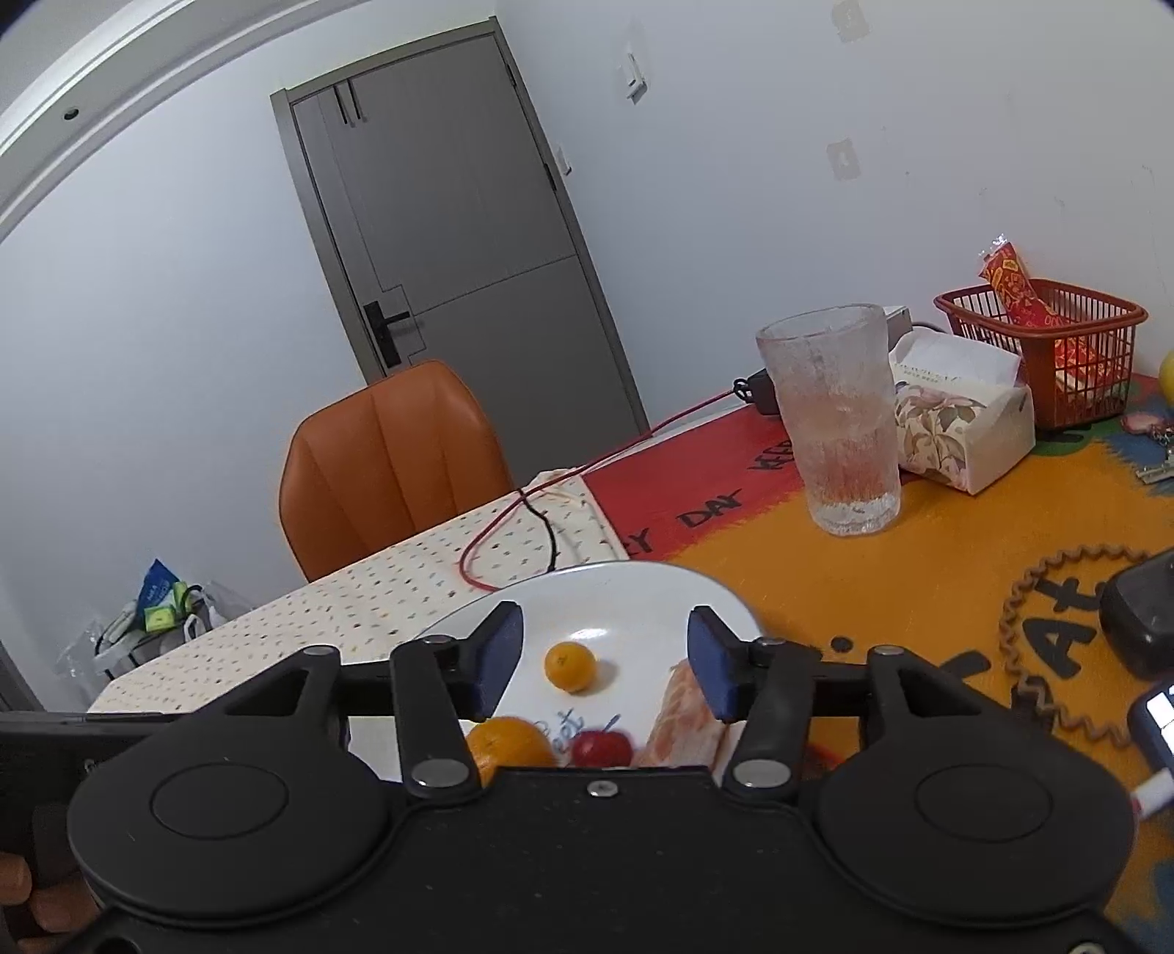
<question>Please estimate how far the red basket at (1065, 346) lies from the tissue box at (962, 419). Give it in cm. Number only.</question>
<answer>12.4</answer>
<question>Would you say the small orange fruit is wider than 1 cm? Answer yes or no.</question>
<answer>Yes</answer>
